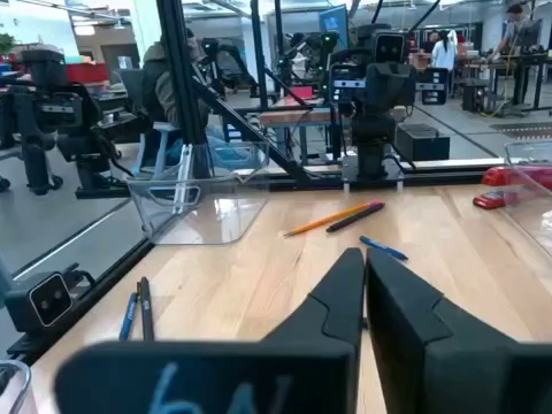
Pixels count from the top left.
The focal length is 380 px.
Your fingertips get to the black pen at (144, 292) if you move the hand 22.9 centimetres to the left, 19.5 centimetres down and 27.9 centimetres forward.
